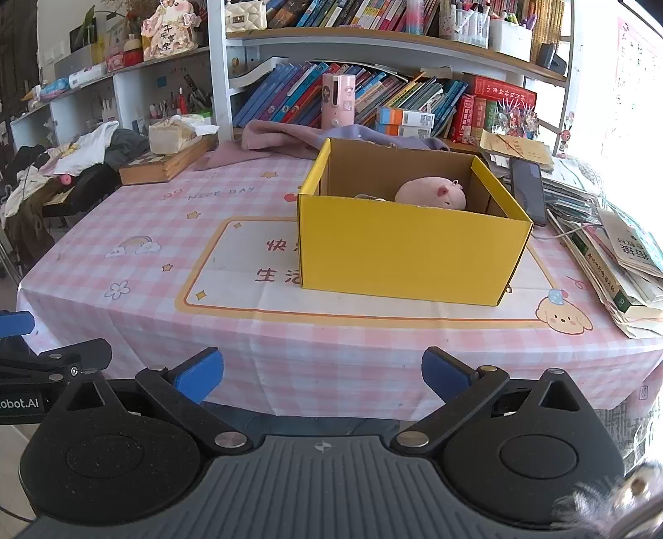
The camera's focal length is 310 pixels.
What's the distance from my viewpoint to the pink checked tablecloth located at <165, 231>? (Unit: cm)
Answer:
Approx. 45.6 cm.
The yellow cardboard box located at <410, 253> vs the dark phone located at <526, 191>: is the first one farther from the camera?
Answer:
Nope.
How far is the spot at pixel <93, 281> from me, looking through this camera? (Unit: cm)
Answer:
Approx. 36.2 cm.
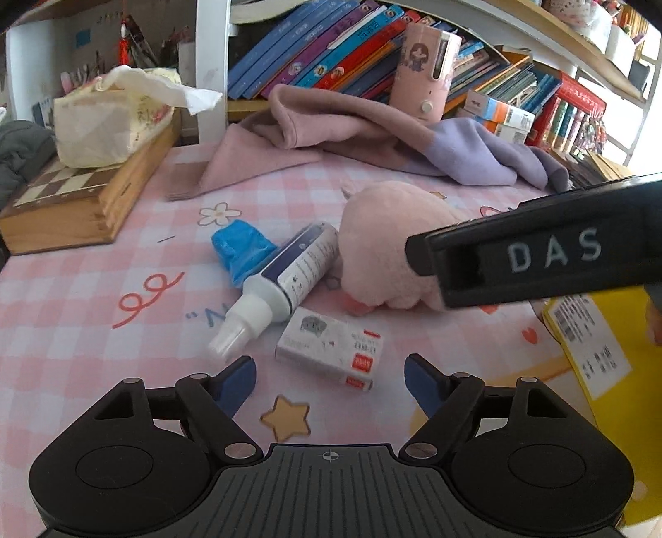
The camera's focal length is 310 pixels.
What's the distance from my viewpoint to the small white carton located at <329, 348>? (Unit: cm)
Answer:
Approx. 16.3 cm.
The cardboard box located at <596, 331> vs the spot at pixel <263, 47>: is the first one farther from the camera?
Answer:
Nope.
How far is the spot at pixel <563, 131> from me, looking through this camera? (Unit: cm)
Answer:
Approx. 55.8 cm.
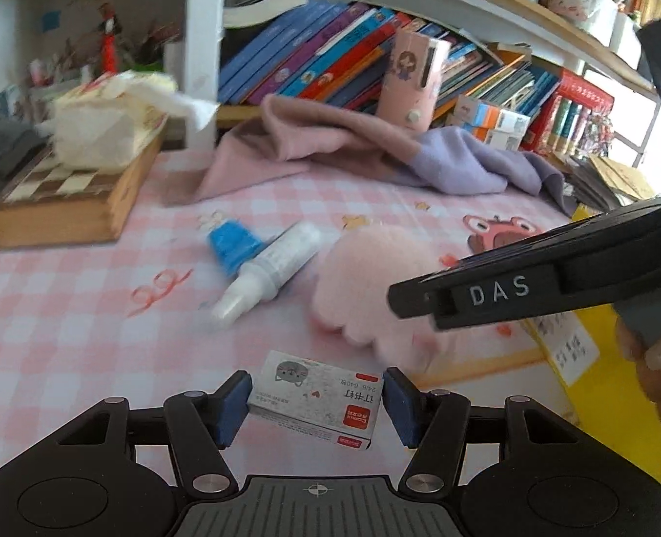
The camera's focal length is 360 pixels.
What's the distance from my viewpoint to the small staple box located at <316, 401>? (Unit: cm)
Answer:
Approx. 13.3 cm.
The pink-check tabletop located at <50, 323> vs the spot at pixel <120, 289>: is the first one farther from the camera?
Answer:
Nope.
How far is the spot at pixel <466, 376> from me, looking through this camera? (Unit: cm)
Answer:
Approx. 24.5 cm.
